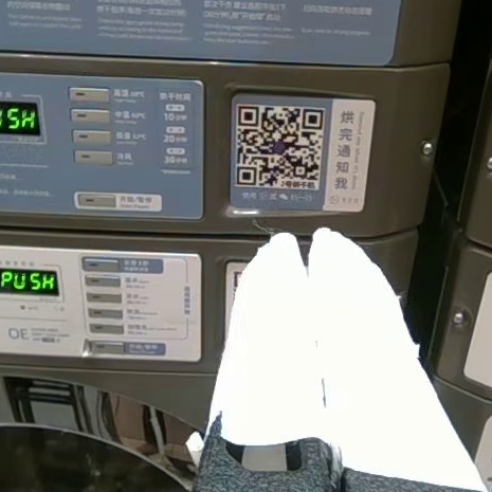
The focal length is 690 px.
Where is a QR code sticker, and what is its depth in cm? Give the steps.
Location: (281, 129)
Edge pixels: (235, 144), (322, 149)
Size in pixels = √((322 − 235)² + (149 − 144)²) = 87 px
True size ≈ 6.2 cm
Depth = focal length × true size ÷ size in pixels = 690 × 6.2 ÷ 87 = 49.2 cm
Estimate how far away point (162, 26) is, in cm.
44.7
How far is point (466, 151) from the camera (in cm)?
52.9
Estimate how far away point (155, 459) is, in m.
0.665
